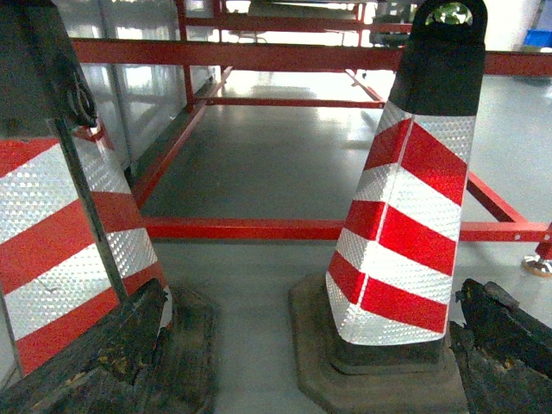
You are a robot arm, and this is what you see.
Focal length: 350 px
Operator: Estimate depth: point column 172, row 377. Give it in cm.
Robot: 60.1 centimeters
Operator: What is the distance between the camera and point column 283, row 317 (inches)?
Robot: 31.0 inches
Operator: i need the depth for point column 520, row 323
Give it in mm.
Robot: 83 millimeters
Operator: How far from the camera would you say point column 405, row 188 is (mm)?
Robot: 505 millimeters
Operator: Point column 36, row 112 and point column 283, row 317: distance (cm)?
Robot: 60.2 centimeters
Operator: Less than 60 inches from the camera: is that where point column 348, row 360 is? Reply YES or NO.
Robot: YES
